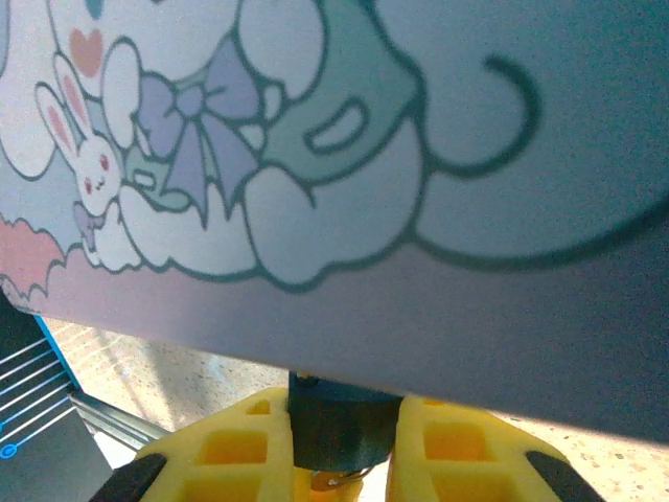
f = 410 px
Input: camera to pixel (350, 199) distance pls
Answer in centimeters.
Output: 4.0 cm.
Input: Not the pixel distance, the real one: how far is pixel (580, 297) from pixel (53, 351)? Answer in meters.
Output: 0.698 m.
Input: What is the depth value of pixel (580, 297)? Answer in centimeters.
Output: 3.3 cm.
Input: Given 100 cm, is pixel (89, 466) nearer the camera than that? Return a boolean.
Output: True
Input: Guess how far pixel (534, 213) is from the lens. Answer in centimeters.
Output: 3.3 cm.
